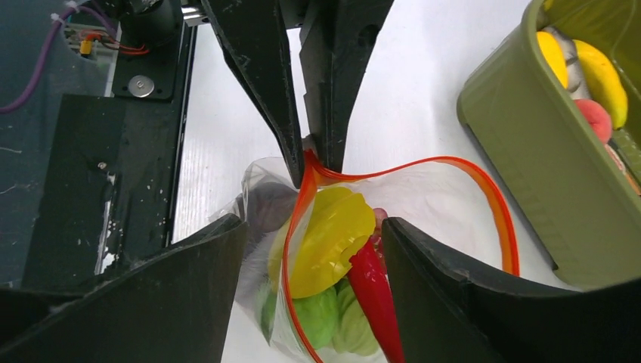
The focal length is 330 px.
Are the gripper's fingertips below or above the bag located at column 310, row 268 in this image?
above
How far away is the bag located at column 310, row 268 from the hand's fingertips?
0.091m
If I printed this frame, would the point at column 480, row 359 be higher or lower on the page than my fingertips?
lower
